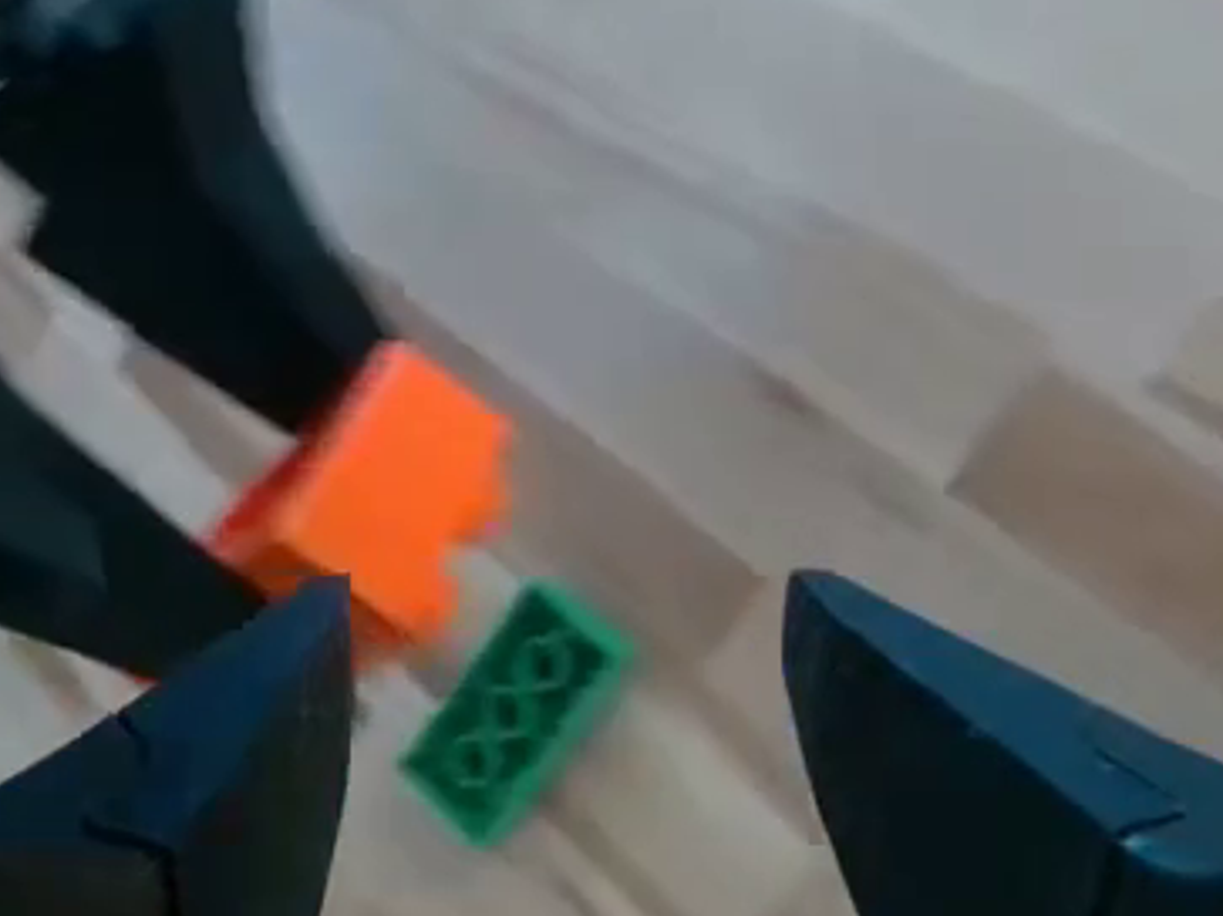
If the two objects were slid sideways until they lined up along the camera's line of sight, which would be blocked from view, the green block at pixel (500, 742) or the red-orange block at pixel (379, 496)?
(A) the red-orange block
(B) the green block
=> B
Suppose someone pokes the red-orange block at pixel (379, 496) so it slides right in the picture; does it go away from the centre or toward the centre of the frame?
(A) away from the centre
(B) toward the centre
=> B
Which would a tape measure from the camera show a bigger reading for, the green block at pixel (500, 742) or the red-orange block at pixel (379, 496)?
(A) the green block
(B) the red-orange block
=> A
